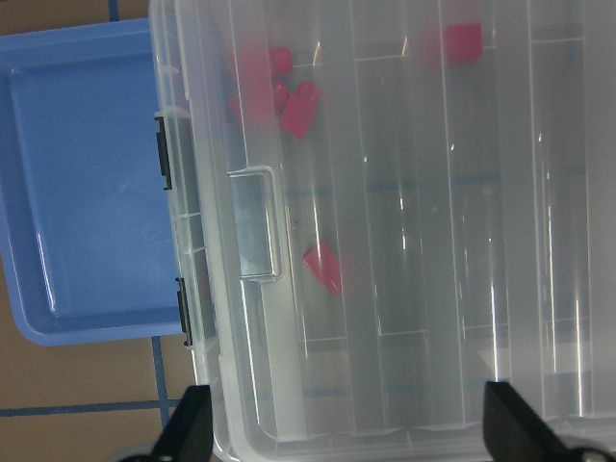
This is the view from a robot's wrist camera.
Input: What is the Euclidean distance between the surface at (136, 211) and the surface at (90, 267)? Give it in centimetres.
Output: 8.5 cm.
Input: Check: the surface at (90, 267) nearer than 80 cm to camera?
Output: Yes.
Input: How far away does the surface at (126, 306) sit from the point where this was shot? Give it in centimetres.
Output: 51.4 cm.
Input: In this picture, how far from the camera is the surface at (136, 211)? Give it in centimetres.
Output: 49.6 cm.
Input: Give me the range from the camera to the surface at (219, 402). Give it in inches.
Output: 12.2 in.
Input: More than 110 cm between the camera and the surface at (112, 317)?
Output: No.
